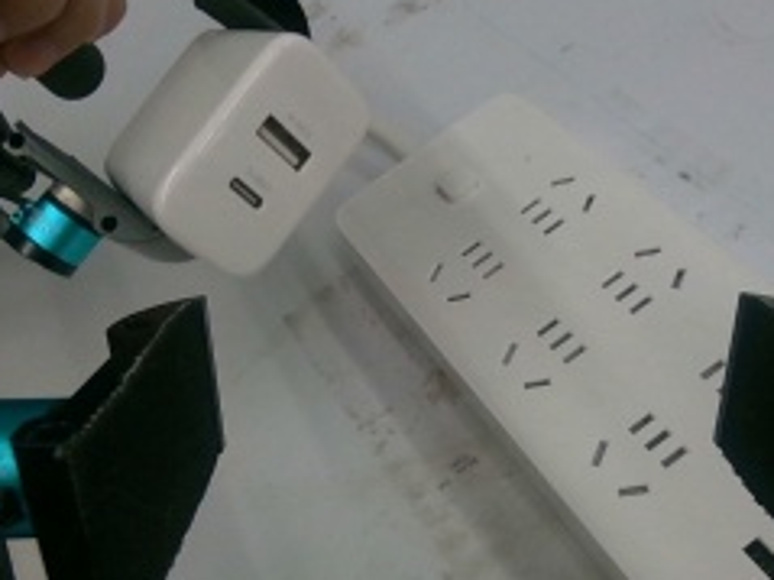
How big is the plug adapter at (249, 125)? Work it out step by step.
Real size ≈ 4.8 cm
Edge pixels: (165, 234), (312, 45)
Size in pixels = √((312 - 165)² + (234 - 45)²) = 239 px
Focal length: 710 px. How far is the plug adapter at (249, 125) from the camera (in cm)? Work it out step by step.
Depth = focal length · real size / size in pixels = 710 · 4.8 / 239 = 14.3 cm
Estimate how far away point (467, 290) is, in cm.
23.0
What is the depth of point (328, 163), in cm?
15.0
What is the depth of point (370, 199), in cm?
26.2
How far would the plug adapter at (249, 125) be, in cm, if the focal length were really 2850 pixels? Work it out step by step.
Depth = focal length · real size / size in pixels = 2850 · 4.8 / 239 = 57.2 cm
